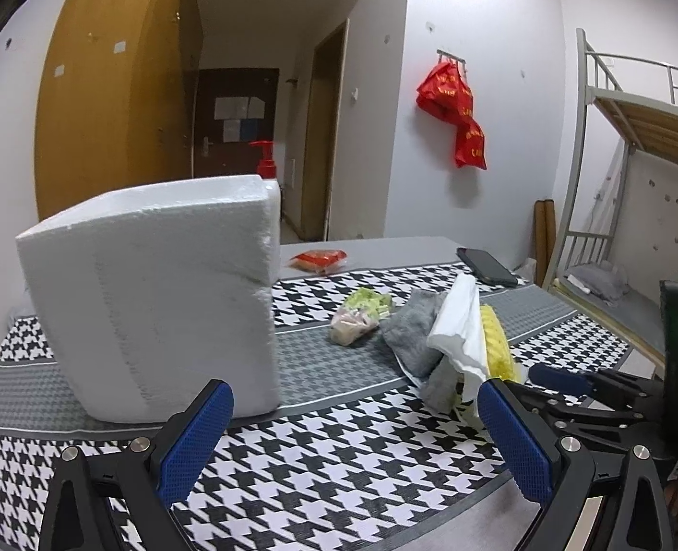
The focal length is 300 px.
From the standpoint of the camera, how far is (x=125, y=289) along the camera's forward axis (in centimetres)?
13.7

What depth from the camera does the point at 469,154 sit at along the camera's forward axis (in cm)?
141.5

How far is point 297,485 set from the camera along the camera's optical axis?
0.15 metres

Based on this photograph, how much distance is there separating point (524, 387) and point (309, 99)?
2.98 meters

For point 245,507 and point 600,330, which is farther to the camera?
point 600,330

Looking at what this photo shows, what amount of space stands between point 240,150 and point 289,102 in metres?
0.88

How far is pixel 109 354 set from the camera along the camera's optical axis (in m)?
0.15

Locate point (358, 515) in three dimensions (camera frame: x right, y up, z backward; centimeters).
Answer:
(1.0, -14.6, -13.7)

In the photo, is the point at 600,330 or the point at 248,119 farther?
the point at 248,119

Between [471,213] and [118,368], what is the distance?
73.94 inches

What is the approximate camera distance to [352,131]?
5.771 ft

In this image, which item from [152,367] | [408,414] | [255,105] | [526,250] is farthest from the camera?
[255,105]

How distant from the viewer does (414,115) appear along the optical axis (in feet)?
4.29

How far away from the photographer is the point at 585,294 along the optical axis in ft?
3.61

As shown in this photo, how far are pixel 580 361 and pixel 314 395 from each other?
0.33 metres

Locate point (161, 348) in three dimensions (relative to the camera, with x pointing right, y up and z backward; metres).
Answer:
(-0.112, -0.044, -0.158)

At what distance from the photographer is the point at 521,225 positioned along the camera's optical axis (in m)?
1.93

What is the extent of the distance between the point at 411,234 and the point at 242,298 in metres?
1.52

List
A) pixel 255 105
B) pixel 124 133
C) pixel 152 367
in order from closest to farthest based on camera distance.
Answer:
pixel 152 367 → pixel 124 133 → pixel 255 105

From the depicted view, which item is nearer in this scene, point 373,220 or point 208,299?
point 208,299

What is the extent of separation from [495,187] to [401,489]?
6.417ft

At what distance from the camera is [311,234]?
3.03m

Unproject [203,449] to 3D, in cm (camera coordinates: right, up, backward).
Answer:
(-4.6, -5.7, -7.9)
